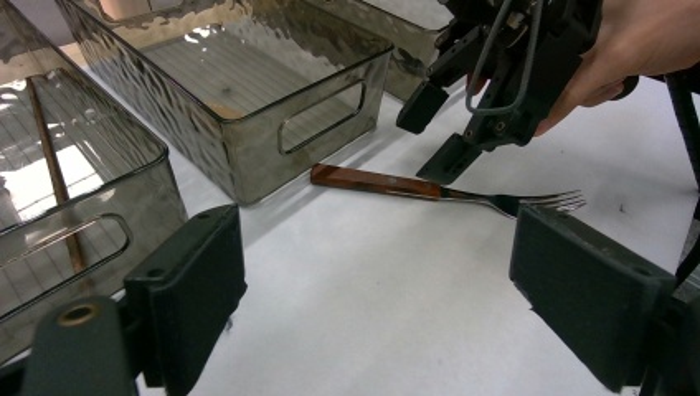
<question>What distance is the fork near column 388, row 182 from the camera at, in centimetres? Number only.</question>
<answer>27.1</answer>
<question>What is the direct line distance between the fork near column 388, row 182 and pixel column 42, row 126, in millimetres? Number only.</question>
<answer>278</answer>
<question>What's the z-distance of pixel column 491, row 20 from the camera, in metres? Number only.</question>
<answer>0.211</answer>
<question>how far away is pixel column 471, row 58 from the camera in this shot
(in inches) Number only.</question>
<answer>9.4</answer>
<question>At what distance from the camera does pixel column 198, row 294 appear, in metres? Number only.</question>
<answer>0.072</answer>
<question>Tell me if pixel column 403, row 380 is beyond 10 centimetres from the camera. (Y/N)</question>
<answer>Y</answer>
